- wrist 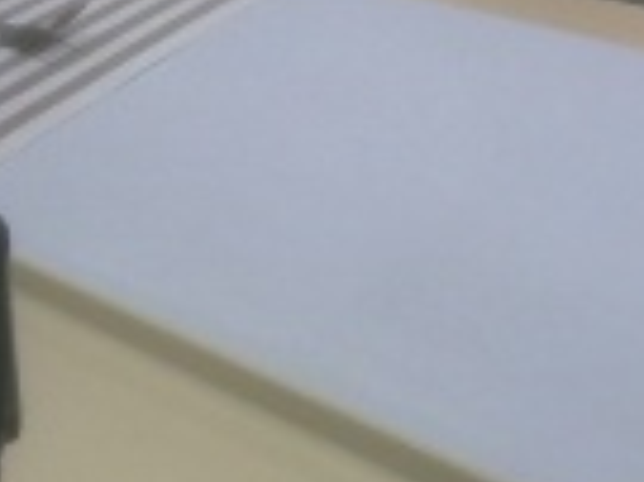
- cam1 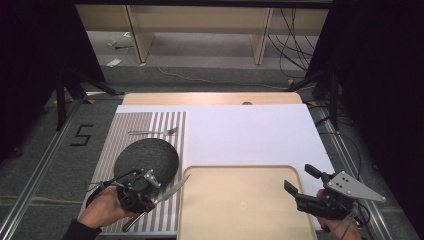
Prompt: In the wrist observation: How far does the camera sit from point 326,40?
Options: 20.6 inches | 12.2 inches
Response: 20.6 inches

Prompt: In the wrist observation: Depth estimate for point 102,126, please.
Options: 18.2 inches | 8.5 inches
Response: 18.2 inches

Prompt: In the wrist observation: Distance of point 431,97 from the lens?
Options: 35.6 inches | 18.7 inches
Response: 18.7 inches

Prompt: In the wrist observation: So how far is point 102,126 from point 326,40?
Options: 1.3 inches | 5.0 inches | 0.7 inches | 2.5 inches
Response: 5.0 inches

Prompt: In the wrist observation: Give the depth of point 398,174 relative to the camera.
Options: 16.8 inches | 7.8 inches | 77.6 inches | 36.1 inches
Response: 16.8 inches

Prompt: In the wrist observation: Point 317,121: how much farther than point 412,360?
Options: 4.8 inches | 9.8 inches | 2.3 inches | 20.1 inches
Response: 4.8 inches

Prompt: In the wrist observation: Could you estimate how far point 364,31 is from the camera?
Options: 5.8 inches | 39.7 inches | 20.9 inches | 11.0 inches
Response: 20.9 inches

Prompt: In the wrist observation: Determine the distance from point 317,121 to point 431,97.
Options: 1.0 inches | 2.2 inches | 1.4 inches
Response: 2.2 inches

